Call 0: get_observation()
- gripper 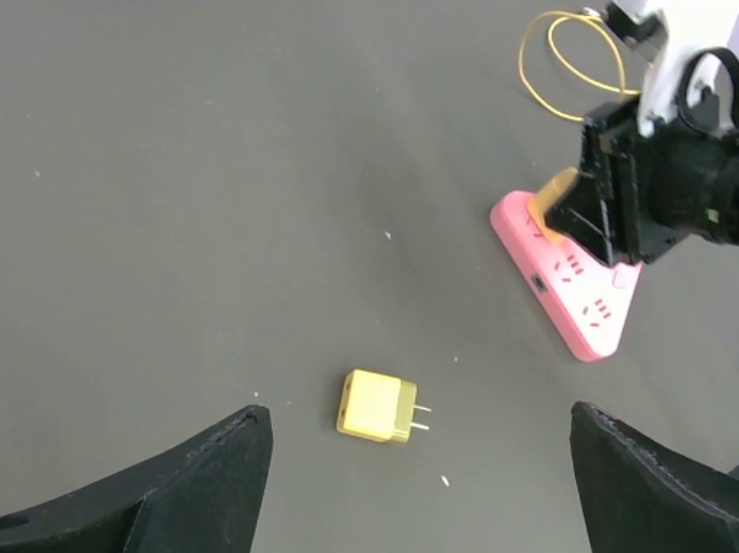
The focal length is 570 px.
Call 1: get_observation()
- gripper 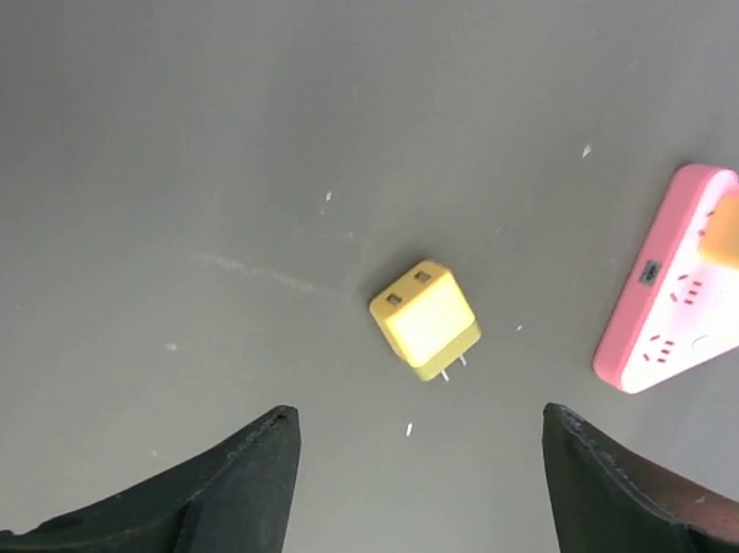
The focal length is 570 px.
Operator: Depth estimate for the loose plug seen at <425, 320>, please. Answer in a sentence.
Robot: The camera sees the loose plug seen at <425, 320> at a depth of 27.1cm.
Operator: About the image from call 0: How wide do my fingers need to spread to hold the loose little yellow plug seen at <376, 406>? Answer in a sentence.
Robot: A gripper closing on the loose little yellow plug seen at <376, 406> needs an opening of about 4.9cm.
